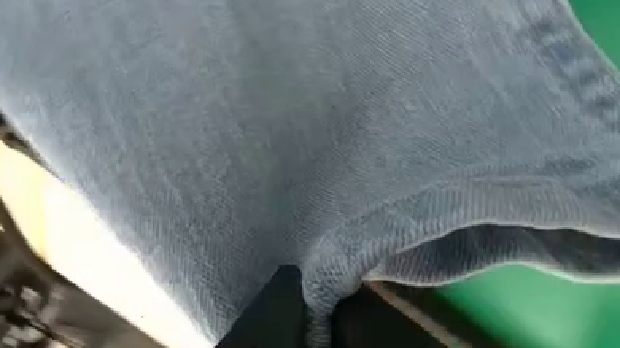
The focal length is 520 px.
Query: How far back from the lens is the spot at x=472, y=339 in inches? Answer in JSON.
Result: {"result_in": 9.9}
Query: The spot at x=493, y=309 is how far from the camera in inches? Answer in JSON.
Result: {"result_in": 9.4}
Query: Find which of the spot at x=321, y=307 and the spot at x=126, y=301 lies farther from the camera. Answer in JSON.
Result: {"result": "spot at x=126, y=301"}
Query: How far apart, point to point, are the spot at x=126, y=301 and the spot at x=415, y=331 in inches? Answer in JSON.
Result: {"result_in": 11.5}
